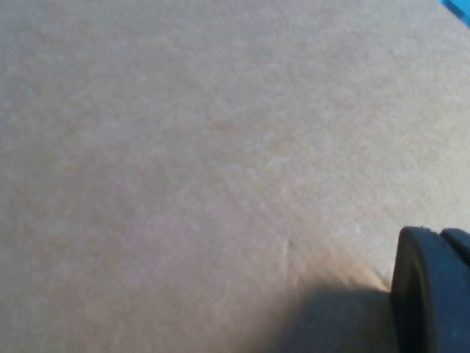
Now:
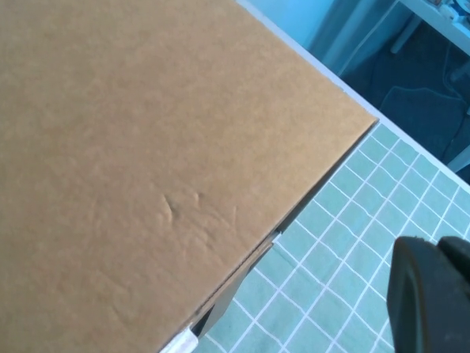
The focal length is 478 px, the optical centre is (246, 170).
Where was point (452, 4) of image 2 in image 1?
out of view
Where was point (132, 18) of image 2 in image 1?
out of view
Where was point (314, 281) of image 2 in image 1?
hidden
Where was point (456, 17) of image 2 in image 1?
out of view
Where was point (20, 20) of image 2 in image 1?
out of view
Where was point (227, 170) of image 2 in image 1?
out of view
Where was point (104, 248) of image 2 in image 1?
hidden
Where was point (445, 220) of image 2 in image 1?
out of view
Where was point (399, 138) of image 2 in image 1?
out of view
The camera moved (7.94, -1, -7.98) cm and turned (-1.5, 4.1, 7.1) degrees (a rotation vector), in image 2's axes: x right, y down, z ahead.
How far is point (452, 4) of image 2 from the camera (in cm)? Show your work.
Same point in image 1: out of view, so can't triangulate
Estimated depth ~ 112.5 cm
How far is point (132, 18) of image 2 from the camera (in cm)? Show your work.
Same point in image 1: out of view, so can't triangulate
Estimated depth ~ 25.1 cm
